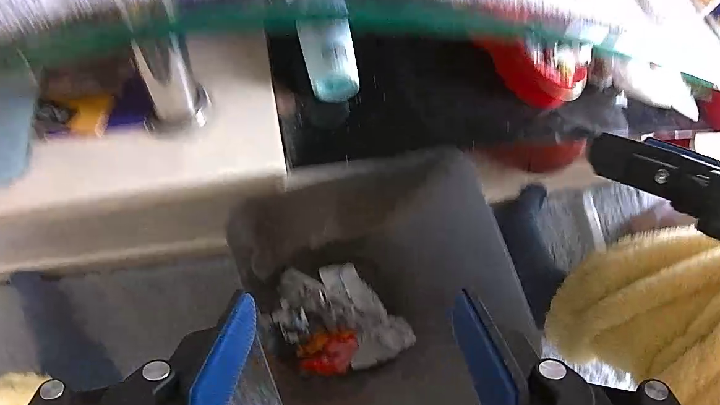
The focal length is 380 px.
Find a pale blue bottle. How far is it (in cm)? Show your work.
Position in the image: (328, 61)
Opposite edges: (305, 63), (355, 54)
Size in the image = √((355 − 305)² + (63 − 54)²) = 51 px
Physical size ≈ 4.0 cm
Depth = focal length × physical size ÷ size in the image = 380 × 4.0 ÷ 51 = 29.8 cm
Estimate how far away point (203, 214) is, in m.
0.304
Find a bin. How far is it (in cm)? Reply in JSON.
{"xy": [479, 247], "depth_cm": 29.4}
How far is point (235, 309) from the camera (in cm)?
10.1
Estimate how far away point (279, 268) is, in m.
0.436
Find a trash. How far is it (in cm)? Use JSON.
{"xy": [340, 327], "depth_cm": 42.7}
